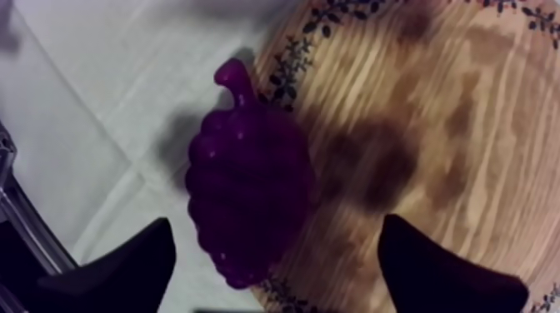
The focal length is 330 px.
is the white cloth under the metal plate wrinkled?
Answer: the plate looks wooden, not metal; the cloth is creased
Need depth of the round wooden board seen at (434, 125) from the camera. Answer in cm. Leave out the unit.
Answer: 18.2
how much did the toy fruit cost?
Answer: can't tell from a photo
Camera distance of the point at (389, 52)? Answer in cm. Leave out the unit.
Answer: 17.5
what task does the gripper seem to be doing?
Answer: probably picking up or placing toy grapes
